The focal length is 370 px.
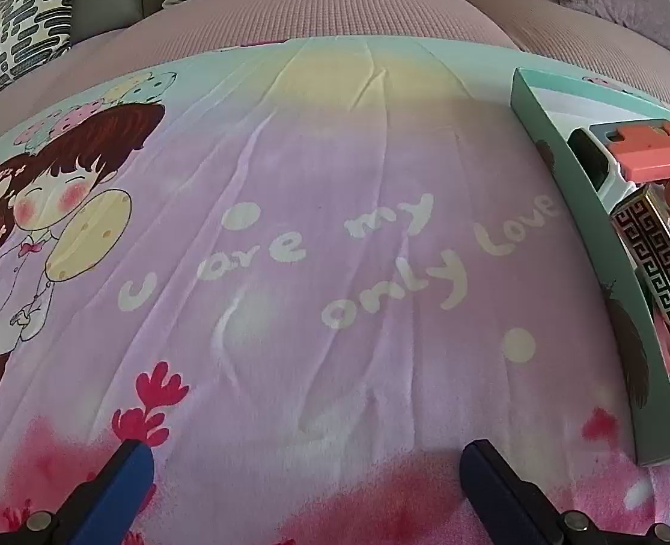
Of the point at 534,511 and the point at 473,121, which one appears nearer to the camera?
the point at 534,511

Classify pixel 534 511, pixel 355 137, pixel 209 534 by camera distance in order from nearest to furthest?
1. pixel 534 511
2. pixel 209 534
3. pixel 355 137

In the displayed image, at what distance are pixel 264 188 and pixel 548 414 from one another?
0.531 feet

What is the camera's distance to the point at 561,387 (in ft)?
0.374

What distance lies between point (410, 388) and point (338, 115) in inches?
6.61

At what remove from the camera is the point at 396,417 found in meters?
0.115

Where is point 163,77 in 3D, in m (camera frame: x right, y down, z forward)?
(-0.157, -0.197, 0.296)

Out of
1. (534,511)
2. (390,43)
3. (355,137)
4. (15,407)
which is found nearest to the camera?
(534,511)

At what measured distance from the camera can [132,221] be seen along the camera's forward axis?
0.598 feet

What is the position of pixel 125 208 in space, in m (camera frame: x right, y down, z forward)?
(-0.120, -0.042, 0.189)

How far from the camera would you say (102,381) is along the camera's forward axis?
128mm

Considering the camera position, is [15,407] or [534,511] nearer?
[534,511]

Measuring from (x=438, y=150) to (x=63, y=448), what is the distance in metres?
0.234

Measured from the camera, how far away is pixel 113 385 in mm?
127

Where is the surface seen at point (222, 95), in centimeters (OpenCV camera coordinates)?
(-8.0, -13.7, 24.8)

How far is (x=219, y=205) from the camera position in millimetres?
180

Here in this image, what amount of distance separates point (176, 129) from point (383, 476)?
240 millimetres

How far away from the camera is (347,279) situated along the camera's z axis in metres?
0.149

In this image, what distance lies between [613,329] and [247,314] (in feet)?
0.509

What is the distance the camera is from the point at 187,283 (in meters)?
0.154

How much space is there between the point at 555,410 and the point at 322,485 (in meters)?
0.087

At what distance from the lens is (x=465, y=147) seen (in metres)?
0.193
